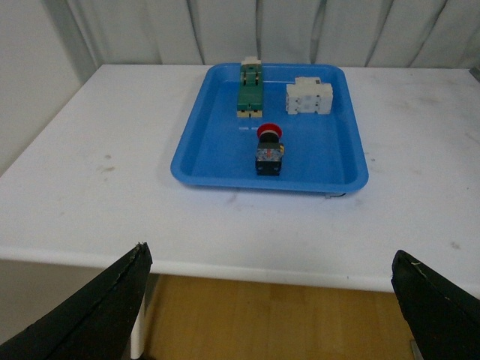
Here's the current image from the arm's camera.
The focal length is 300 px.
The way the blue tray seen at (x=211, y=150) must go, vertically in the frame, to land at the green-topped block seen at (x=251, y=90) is up.
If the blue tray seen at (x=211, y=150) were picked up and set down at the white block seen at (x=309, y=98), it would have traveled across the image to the right.
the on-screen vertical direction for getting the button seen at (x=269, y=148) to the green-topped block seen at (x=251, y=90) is up
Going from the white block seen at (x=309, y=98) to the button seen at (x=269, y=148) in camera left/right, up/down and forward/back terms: 7.5 centimetres to the left, 9.4 centimetres down and 8.1 centimetres back.
